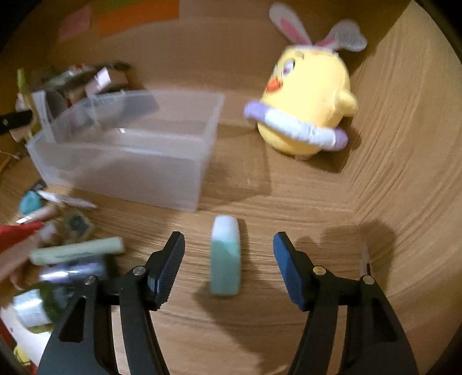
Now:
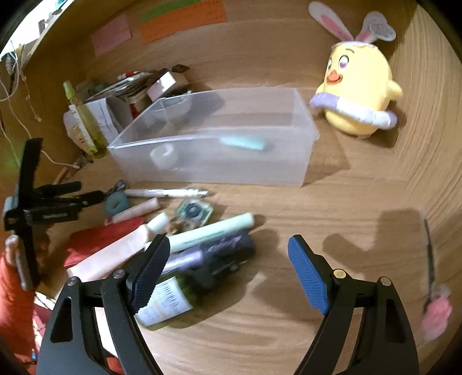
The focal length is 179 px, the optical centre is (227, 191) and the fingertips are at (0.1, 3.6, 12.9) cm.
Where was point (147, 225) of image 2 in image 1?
[40, 231]
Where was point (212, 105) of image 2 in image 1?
[145, 107]
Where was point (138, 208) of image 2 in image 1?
[41, 212]
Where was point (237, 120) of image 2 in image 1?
[163, 127]
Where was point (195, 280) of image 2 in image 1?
[56, 298]
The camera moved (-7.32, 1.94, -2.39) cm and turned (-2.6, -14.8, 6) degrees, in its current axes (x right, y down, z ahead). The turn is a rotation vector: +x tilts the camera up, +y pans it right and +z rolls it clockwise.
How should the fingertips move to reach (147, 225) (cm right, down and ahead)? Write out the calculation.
Same point in image 1: (40, 231)
Lens distortion: too large to triangulate
Depth: about 17.5 cm
Right of the camera: about -8.6 cm
Down from the camera: about 3.6 cm
From the fingertips = (right, down, depth) - fingertips = (-8.6, 3.6, 17.5) - (0.1, 3.6, 12.9) = (-8.7, 0.0, 4.6) cm
Would closing now pinch that exact spot? no
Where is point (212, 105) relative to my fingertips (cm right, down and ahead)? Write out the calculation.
Same point in image 1: (145, 107)
Lens distortion: too large to triangulate
Depth: about 29.5 cm
Right of the camera: about -2.8 cm
Down from the camera: about -15.6 cm
From the fingertips = (right, down, depth) - fingertips = (-2.8, -15.6, 29.5) - (0.1, 3.6, 12.9) = (-2.9, -19.2, 16.6) cm
Would closing now pinch that exact spot? no
